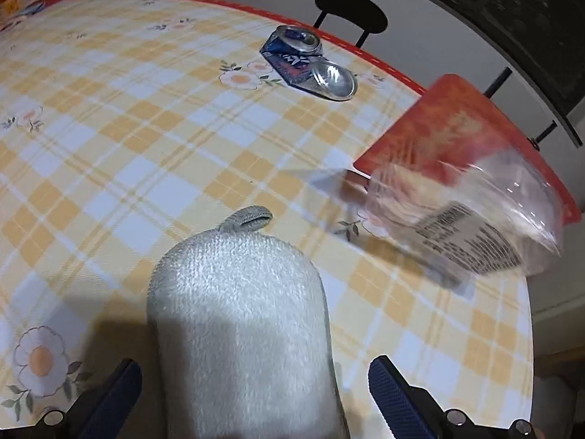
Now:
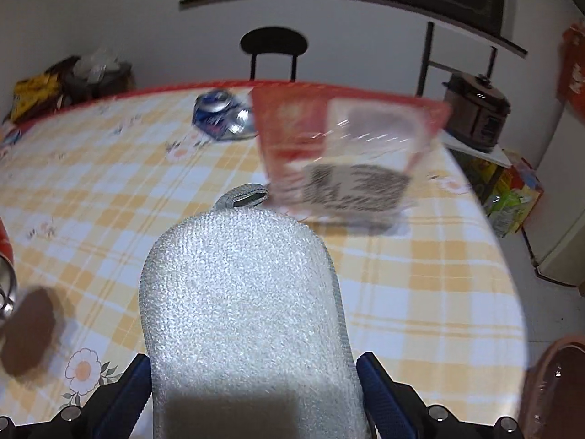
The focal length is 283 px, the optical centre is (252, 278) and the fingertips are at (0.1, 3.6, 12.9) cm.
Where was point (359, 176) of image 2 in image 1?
[481, 234]
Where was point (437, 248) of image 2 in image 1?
[492, 327]
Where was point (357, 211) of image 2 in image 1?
[444, 257]
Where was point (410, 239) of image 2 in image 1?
[473, 306]
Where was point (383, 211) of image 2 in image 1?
[466, 269]
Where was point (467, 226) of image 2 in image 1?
[520, 315]
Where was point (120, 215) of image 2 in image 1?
[139, 131]
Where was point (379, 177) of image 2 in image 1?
[495, 245]
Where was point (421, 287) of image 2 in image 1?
[470, 366]
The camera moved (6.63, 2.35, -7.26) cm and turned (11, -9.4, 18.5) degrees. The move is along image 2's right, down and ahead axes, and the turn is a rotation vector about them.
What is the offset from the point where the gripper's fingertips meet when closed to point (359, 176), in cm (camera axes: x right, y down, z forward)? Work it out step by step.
In image 1: (481, 234)
Lens distortion: too large to triangulate
Depth by eye ~ 18.1 cm
Right of the camera ~ 7.6 cm
Down from the camera ~ -7.2 cm
From the fingertips = (right, down, depth) - fingertips = (7.6, -7.2, 18.1) - (0.1, 3.6, 12.9) = (7.5, -10.8, 5.2) cm
If I closed now, would that point be between the fingertips? no
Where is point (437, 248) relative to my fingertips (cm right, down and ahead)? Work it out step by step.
In image 1: (492, 327)
Lens distortion: too large to triangulate
Depth by eye ~ 19.2 cm
Right of the camera ~ 14.9 cm
Down from the camera ~ -2.4 cm
From the fingertips = (right, down, depth) - fingertips = (14.9, -2.4, 19.2) - (0.1, 3.6, 12.9) = (14.8, -6.0, 6.3) cm
If I closed now, would that point be between the fingertips? no
